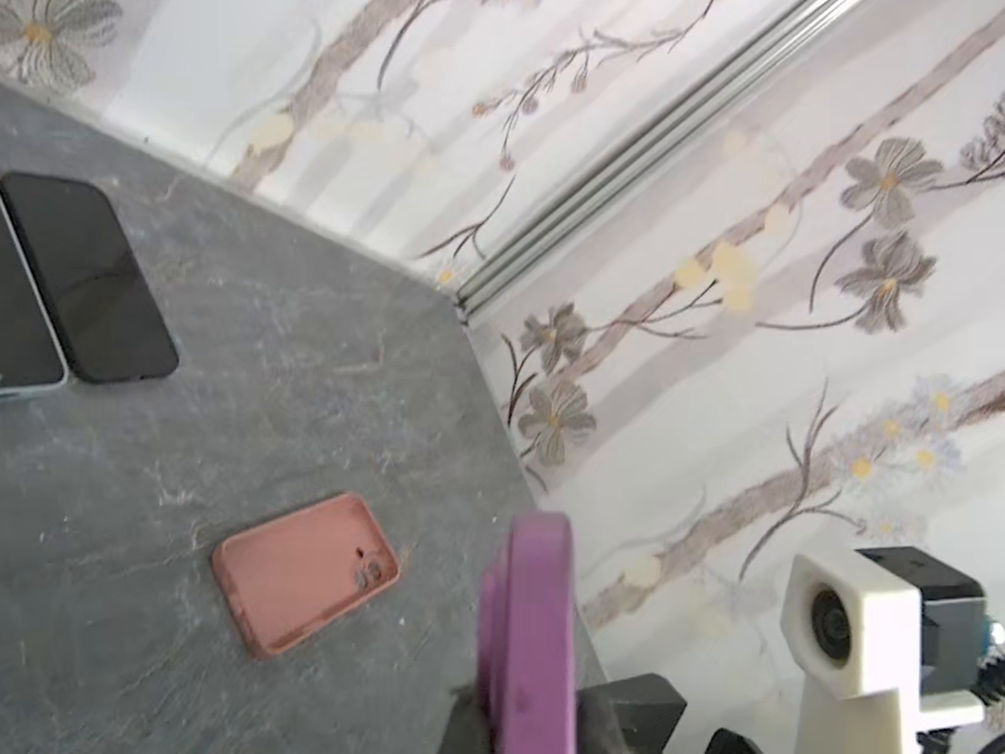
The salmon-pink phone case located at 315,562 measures 7.4 cm across.
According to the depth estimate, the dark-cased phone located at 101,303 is 48.9 cm from the camera.
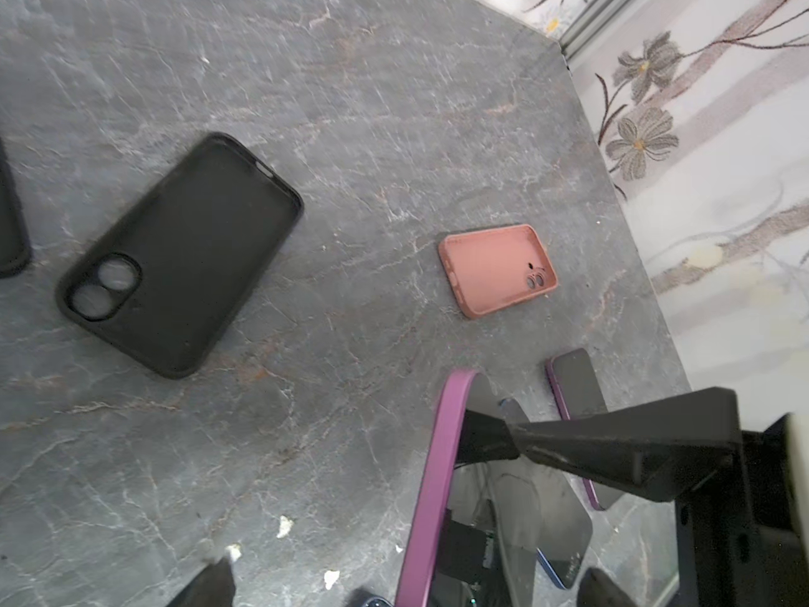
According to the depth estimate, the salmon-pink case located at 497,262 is 42.2 cm from the camera.
